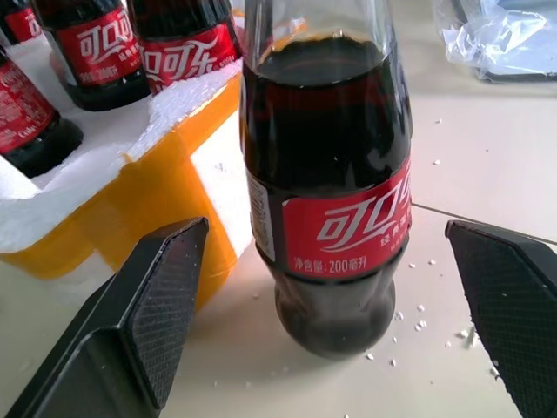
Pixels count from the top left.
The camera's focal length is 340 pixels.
measured depth of the point at (292, 198): 9 cm.
estimated depth of the point at (344, 139): 9 cm.
closer to camera (the point at (106, 117) vs the point at (20, 84)): The point at (20, 84).
